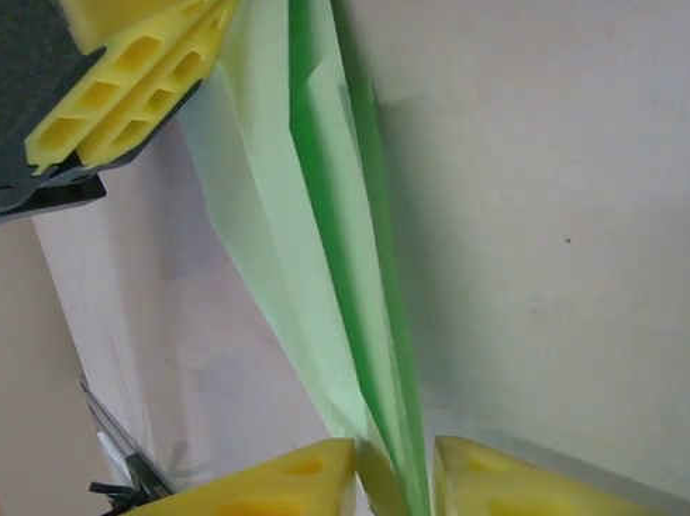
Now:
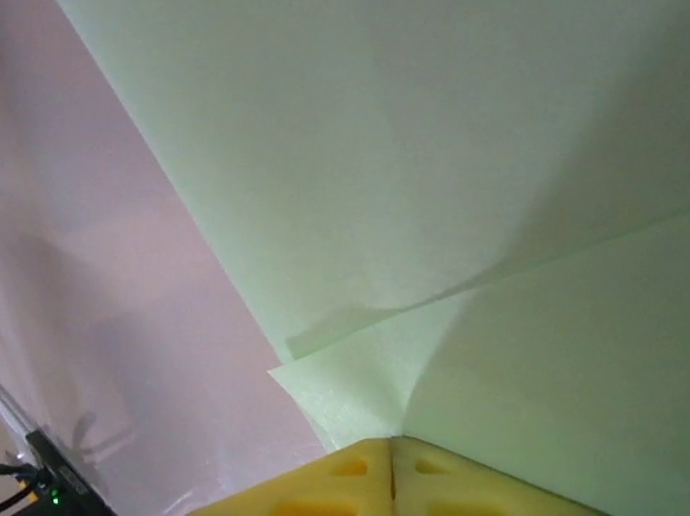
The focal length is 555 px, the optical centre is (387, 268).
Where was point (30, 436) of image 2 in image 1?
[129, 459]
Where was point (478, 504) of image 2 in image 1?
moved
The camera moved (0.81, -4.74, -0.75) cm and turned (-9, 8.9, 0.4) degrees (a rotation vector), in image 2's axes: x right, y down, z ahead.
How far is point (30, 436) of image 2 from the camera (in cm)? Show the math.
Match in image 1: (129, 459)
Lens distortion: small
Corrected for the turn = (129, 459) rotated by (9, -8.9, -0.4) degrees = (30, 380)
Shift in y = 380 - 436 = -56 px
Pixels from centre = 380 - 268 = 112 px
Depth = (focal length * move down - pixels from centre * move ahead) / shift = (555 * (-4.74) - 112 * (-0.75)) / (-56) = (-2630.7 - (-84)) / (-56) = -2546.7 / (-56) = 45.5 cm
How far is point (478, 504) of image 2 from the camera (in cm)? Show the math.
Match in image 1: it moved, so can't triangulate
Depth by eye ≈ 7.1 cm
